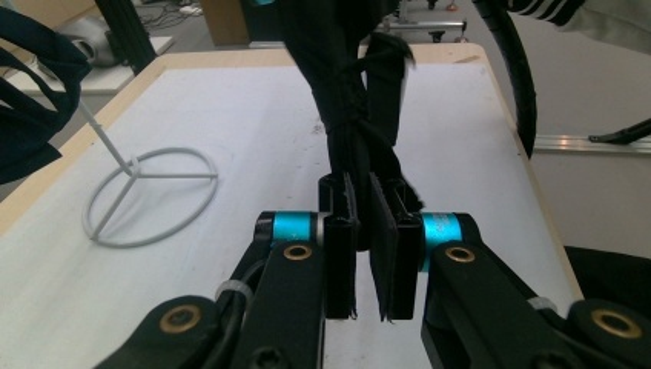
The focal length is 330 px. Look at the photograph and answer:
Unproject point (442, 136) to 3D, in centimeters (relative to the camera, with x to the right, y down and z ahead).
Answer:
(13.1, -5.2, 36.7)

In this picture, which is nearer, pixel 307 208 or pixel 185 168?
pixel 307 208

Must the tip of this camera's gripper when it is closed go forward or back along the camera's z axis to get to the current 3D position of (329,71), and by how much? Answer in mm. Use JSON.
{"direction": "back", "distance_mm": 23}

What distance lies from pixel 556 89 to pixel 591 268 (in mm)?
1364

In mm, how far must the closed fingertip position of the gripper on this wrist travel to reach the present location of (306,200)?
208

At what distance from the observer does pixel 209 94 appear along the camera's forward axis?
1.568 ft

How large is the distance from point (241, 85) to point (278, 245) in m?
0.46

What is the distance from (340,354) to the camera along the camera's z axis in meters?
0.22

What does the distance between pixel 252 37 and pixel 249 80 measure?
6.086 feet

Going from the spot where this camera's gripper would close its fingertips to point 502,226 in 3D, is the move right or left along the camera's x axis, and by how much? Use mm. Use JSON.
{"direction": "right", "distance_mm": 139}

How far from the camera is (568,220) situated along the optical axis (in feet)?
3.19

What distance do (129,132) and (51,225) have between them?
14.8 centimetres

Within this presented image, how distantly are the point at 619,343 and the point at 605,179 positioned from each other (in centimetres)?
133.0

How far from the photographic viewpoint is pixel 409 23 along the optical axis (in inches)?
78.28

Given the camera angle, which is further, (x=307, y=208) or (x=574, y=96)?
(x=574, y=96)

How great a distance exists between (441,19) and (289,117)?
206.9 centimetres

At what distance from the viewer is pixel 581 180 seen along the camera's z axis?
1.07 metres

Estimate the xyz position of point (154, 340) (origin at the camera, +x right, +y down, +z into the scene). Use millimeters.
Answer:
(-26, 24, 51)

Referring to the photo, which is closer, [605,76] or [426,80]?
[426,80]

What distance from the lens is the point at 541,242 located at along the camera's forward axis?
26.3 centimetres

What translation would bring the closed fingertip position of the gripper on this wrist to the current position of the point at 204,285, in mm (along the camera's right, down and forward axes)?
(-106, 75, 152)

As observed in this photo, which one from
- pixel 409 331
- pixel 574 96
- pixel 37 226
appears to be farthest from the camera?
pixel 574 96

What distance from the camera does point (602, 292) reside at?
0.33 m

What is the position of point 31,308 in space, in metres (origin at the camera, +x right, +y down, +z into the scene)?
(-0.235, 0.101, 0.265)

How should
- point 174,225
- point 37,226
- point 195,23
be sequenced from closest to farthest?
point 174,225, point 37,226, point 195,23

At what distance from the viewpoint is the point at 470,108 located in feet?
1.30

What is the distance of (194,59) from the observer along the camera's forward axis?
0.61 meters
